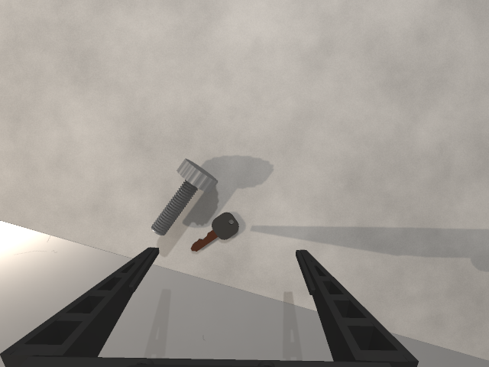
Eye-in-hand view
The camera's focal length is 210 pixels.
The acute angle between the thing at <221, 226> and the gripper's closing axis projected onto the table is 36 degrees.
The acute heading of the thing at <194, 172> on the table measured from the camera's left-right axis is 54 degrees.
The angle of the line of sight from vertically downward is 2 degrees.
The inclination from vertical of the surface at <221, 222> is 89 degrees.
